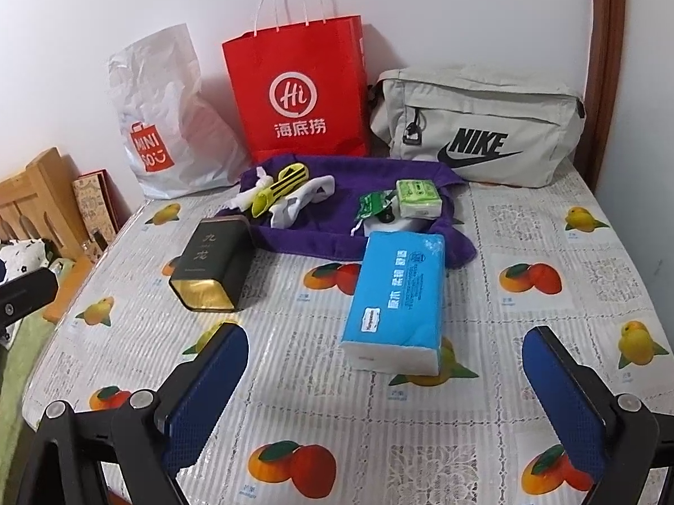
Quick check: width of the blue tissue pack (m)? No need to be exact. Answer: 0.09
